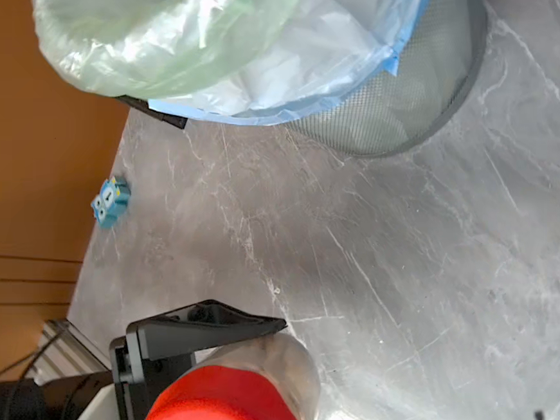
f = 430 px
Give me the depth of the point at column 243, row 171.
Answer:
Around 56.0 cm
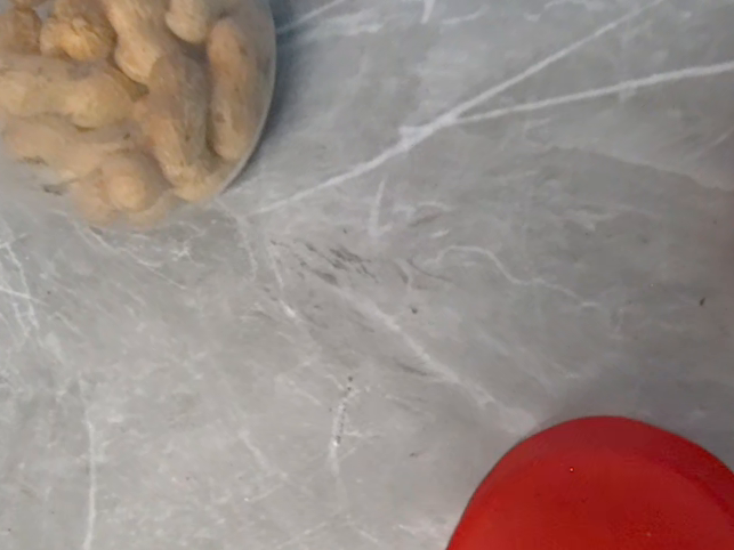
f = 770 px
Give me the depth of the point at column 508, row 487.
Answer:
Around 13.8 cm
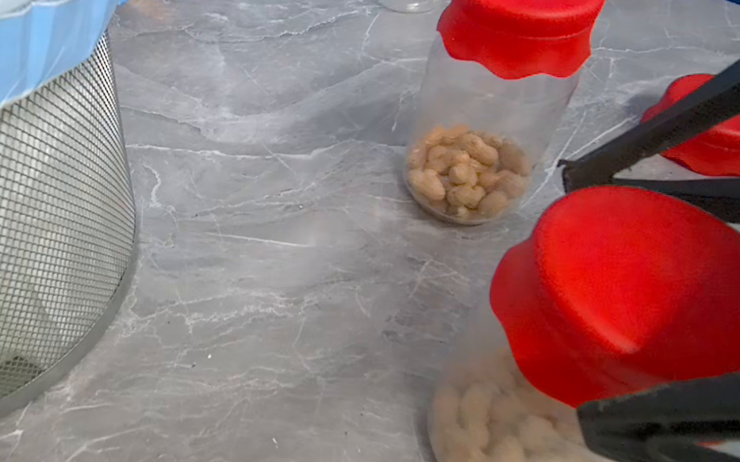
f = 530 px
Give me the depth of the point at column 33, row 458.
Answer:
Around 22.3 cm
